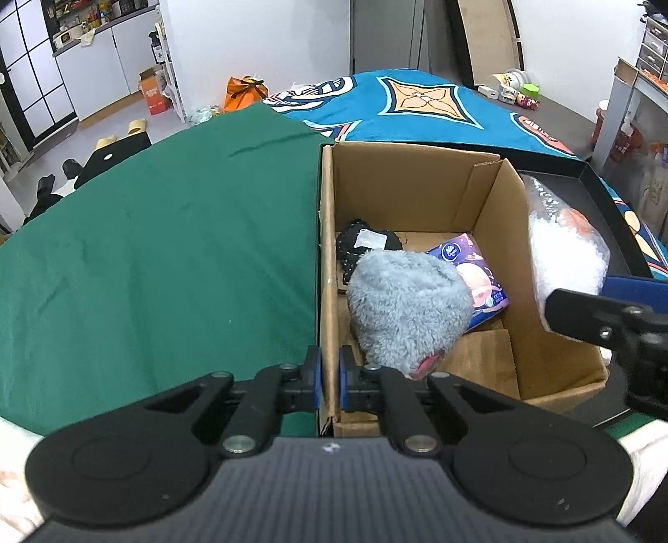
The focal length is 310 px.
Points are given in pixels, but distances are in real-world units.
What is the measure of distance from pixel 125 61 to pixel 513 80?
2.425m

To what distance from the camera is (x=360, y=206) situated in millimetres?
261

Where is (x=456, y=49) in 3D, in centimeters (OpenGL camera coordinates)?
(32.8, 59.7, -59.8)

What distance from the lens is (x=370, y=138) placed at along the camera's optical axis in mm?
414

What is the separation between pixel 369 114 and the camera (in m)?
0.458

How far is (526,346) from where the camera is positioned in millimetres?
190

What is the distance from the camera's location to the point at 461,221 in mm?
266

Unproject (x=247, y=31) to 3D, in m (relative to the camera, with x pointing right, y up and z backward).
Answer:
(-0.379, 1.125, -1.050)

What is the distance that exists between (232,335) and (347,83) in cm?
53.2

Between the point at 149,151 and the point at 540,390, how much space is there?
601mm

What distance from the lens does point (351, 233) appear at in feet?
0.839

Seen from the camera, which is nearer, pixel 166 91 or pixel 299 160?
pixel 299 160

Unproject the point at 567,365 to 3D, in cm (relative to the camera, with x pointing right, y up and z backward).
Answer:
(14.5, -5.3, -14.3)

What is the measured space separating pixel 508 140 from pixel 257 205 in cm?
40.7

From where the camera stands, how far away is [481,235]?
0.851 ft

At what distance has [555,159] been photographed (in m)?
0.330

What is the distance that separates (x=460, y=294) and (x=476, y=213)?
0.131 m

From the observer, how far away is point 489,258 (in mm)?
247

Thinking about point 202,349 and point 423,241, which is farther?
point 423,241

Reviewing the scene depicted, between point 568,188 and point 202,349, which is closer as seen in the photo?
point 202,349

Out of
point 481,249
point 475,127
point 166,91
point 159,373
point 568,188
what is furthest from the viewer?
point 166,91

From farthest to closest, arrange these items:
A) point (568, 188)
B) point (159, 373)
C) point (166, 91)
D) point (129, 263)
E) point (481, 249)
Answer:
1. point (166, 91)
2. point (568, 188)
3. point (129, 263)
4. point (481, 249)
5. point (159, 373)

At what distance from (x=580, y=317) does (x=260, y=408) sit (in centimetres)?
11.5
